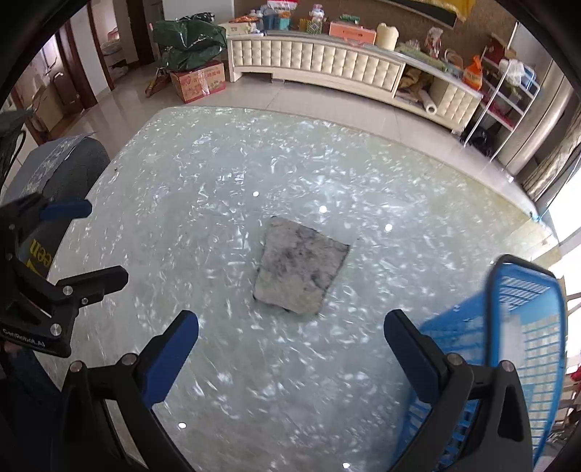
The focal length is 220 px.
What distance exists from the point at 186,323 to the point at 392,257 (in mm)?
222

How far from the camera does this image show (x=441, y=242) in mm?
252

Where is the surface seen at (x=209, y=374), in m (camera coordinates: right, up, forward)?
(-0.079, -0.122, 0.175)

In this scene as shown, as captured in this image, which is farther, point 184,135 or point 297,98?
point 297,98

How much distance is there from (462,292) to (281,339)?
0.767 feet

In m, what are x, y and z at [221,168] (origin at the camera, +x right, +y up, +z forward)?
(-0.097, 0.106, 0.280)

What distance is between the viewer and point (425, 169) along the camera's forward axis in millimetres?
310

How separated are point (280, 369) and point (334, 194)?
0.686 feet

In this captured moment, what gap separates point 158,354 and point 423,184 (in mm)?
370

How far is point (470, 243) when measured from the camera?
0.26 meters

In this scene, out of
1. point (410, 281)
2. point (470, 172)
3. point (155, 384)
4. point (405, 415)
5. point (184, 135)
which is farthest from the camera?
point (470, 172)

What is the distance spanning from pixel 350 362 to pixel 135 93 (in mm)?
2431

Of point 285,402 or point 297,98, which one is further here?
point 297,98

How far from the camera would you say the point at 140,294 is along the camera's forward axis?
7.95 inches

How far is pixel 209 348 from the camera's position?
0.612 ft

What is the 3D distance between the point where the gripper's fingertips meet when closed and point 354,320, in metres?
0.10

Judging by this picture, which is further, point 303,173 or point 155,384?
point 303,173

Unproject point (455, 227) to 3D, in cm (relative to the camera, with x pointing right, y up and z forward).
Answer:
(24.1, 2.8, 26.5)

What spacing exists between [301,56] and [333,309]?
1.44 meters

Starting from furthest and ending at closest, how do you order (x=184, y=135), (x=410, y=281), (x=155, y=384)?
(x=184, y=135), (x=410, y=281), (x=155, y=384)

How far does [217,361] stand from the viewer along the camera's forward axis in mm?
182

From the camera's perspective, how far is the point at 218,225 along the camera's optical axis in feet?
0.80

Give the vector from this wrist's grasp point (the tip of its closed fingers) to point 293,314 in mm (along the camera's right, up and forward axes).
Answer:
(0, -29, 77)

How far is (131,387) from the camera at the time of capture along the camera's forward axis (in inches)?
1.80

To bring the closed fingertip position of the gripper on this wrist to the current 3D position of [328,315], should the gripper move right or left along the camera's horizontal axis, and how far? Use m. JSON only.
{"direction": "right", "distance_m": 0.034}

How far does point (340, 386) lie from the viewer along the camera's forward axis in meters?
0.18

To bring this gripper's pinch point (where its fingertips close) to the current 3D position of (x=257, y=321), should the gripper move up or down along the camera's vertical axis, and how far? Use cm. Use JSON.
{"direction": "down", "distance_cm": 3.5}
